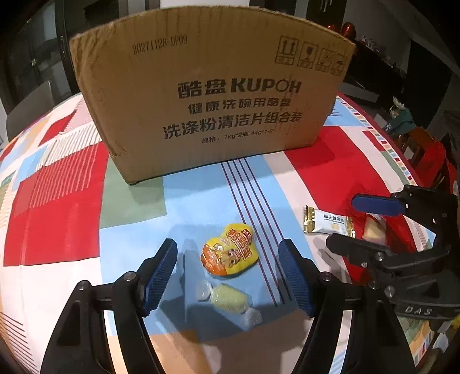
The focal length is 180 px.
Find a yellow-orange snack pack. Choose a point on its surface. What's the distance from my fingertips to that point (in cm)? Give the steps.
Where the fingertips would meet: pixel (227, 241), depth ≈ 13.1 cm
Yellow-orange snack pack: pixel (230, 250), depth ≈ 11.9 cm
Ahead = object depth - fingertip depth = 11.9 - 13.1 = -1.2 cm
Right of the fingertips ≈ 0.2 cm
Down from the fingertips ≈ 0.3 cm
Straight-line distance = √(ahead² + right² + down²) = √((-1.2)² + 0.2² + 0.3²) = 1.3 cm
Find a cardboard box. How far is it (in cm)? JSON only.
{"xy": [212, 95], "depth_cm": 11.3}
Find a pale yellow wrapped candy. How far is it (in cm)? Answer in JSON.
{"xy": [228, 299], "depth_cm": 10.6}
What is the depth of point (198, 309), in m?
0.11
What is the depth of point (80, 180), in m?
0.16
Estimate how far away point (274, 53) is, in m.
0.09
